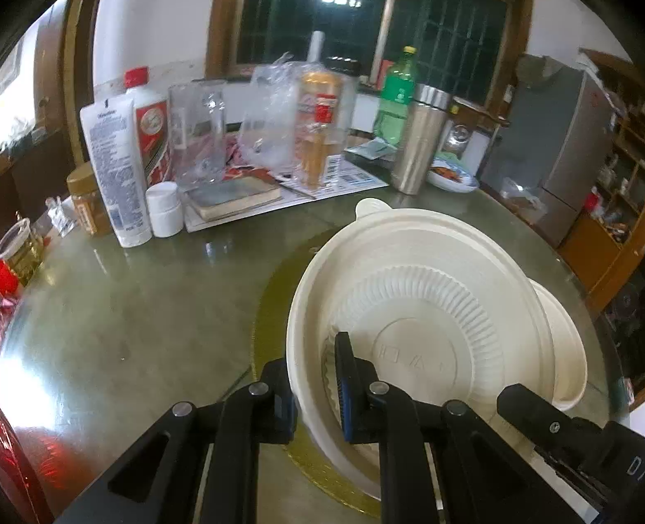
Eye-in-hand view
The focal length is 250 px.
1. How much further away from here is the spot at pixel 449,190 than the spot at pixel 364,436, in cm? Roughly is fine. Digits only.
39
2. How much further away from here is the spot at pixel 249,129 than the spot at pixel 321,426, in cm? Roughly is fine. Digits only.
24
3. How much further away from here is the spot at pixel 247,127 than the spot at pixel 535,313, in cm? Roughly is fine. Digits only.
20
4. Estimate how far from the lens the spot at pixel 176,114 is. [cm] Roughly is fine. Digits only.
23
